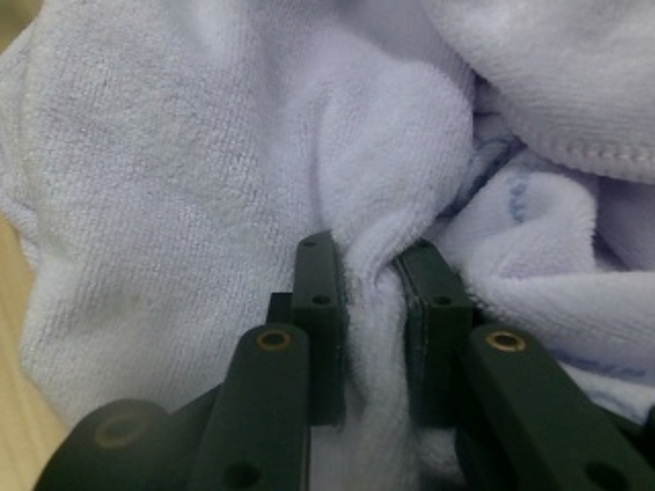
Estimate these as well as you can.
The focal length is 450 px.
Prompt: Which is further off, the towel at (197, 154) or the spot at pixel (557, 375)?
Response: It would be the towel at (197, 154).

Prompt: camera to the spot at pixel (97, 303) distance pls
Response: About 93 millimetres from the camera.

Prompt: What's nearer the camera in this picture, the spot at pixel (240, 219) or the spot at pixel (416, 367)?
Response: the spot at pixel (416, 367)

